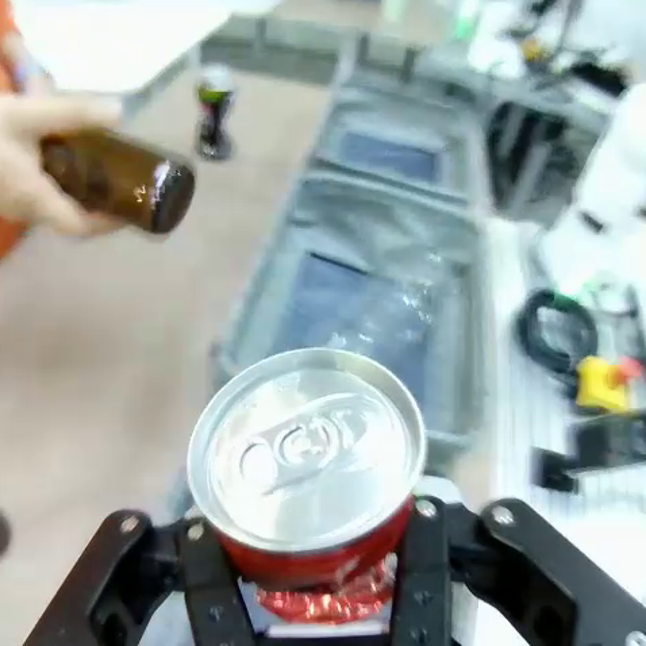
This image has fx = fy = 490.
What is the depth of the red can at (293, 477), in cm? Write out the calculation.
Actual size ≈ 4.8 cm
Endpoints: (215, 528), (413, 402)
Apparent size = √((413 − 215)² + (528 − 402)²) = 235 px
Distance from the camera = focal length × actual size ÷ apparent size = 490 × 4.8 ÷ 235 = 10.0 cm
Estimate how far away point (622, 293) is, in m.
0.706
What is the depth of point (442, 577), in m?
0.079
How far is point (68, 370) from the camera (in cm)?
46.0
